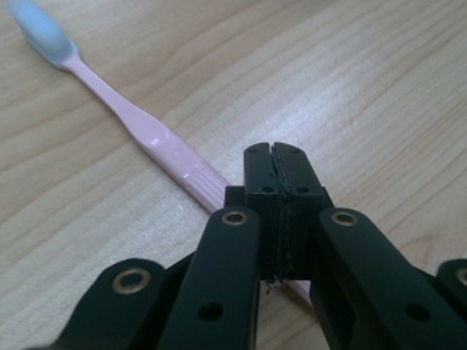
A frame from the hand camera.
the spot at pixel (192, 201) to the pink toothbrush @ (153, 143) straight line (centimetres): 2.8
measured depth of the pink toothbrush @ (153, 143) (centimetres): 12.6
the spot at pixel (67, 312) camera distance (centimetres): 10.6
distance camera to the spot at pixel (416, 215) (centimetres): 12.2
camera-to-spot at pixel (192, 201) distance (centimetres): 12.1
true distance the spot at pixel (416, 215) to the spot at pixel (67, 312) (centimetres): 13.1
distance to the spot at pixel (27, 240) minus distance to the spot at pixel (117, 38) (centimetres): -3.2
